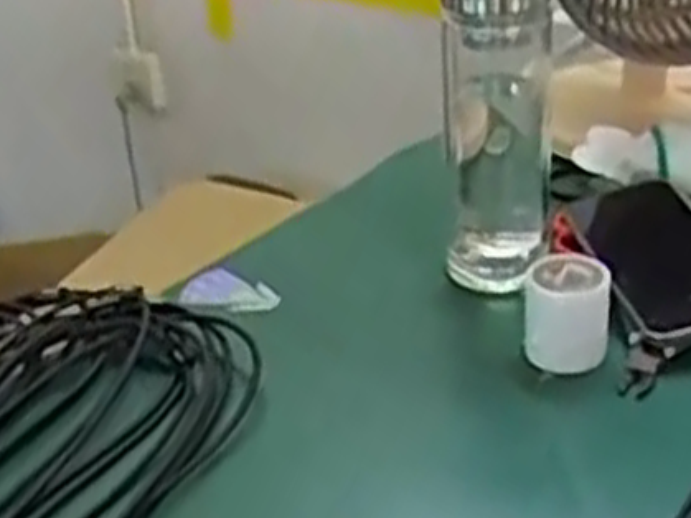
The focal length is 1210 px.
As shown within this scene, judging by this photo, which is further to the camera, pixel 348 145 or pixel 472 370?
pixel 348 145

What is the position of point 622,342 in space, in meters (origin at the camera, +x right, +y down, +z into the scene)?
(0.156, 0.047, 0.672)

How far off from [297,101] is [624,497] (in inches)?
41.45

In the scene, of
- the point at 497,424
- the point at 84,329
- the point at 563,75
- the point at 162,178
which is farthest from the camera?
the point at 162,178

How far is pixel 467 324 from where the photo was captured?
71.9 cm

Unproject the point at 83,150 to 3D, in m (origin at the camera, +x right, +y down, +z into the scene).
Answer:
(-0.377, -0.156, 1.807)

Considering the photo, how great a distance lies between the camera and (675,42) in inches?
31.73

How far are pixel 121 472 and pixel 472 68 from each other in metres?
0.292

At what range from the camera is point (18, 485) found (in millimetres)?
619

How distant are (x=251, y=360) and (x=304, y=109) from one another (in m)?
0.915

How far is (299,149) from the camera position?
161.4cm

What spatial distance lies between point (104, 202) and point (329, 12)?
21.42 inches

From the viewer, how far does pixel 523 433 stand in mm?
624

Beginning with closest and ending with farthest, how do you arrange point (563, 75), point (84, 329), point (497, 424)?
1. point (497, 424)
2. point (84, 329)
3. point (563, 75)

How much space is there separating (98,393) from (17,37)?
1201 millimetres

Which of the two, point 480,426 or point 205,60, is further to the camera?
point 205,60

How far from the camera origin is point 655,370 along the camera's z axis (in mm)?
655

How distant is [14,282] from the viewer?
168.4 centimetres

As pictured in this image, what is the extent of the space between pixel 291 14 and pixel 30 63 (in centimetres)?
46.1

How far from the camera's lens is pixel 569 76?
97.4 cm

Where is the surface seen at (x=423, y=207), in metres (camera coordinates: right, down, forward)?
(0.048, -0.032, 0.749)

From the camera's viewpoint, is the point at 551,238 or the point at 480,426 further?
the point at 551,238

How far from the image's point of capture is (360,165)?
1576mm
